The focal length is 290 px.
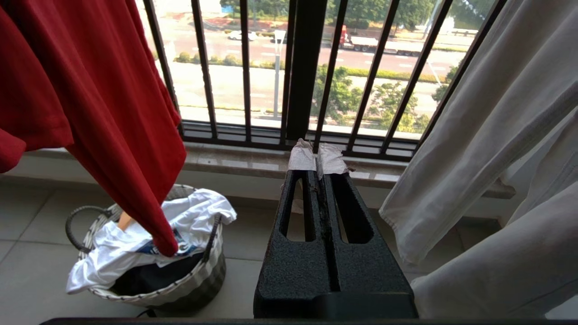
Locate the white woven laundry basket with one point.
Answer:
(193, 289)

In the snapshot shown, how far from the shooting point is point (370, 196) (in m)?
1.227

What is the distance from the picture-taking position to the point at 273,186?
121.3 cm
